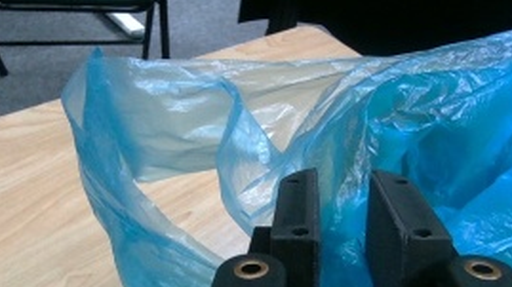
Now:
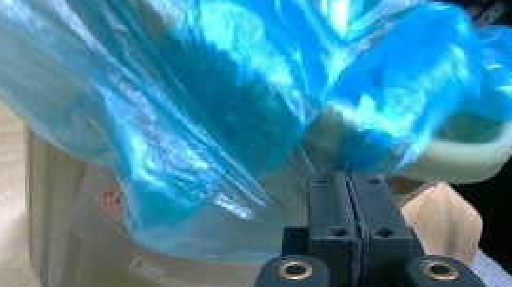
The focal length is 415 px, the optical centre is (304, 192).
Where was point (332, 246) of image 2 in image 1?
on the gripper
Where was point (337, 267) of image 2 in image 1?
on the gripper
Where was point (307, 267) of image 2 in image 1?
on the gripper
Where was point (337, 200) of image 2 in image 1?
on the gripper
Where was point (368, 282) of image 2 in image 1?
on the gripper
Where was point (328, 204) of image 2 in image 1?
on the gripper
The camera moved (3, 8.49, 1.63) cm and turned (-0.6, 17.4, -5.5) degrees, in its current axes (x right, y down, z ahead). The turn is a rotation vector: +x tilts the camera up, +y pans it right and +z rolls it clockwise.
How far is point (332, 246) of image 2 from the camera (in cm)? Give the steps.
Match in image 1: it moves with the camera, so can't triangulate
Estimated depth ≈ 7.9 cm
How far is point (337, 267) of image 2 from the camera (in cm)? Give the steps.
Match in image 1: it moves with the camera, so can't triangulate
Estimated depth ≈ 8.0 cm
